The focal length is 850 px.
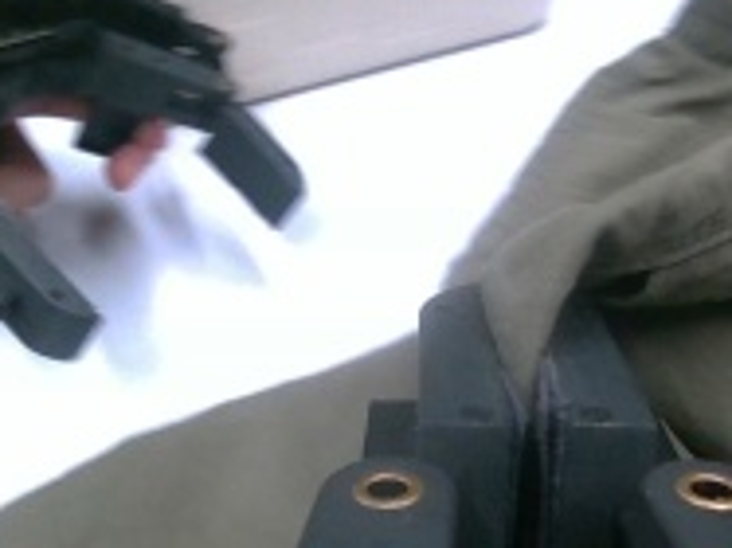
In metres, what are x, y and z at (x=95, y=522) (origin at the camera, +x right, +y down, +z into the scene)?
(-0.068, 0.063, 0.216)

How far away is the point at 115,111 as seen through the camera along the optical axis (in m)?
0.292

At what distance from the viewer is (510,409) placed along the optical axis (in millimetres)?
86

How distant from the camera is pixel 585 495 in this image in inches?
3.04

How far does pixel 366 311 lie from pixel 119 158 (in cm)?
10.3

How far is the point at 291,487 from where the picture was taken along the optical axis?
0.222m

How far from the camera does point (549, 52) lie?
16.44 inches

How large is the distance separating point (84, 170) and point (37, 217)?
1.33 inches

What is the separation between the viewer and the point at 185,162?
0.370 metres

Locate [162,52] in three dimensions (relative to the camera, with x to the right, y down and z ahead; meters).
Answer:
(-0.064, -0.070, 0.283)

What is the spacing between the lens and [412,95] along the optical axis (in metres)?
0.398

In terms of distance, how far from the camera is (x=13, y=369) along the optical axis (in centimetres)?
28.5

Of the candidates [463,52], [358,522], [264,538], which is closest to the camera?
[358,522]

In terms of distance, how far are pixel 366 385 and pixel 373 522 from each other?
7.01 inches

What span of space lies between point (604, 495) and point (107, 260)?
0.276 m

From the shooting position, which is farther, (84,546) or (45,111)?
(45,111)

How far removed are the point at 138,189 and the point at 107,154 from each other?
0.143 ft

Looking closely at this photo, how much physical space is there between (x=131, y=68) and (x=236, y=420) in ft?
0.377

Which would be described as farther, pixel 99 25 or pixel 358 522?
pixel 99 25

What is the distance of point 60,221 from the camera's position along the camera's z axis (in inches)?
13.66

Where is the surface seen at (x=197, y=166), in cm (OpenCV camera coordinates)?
(-7.0, -4.4, 36.8)

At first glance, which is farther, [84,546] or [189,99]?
[189,99]

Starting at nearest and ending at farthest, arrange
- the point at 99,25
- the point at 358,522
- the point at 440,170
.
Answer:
the point at 358,522 < the point at 99,25 < the point at 440,170
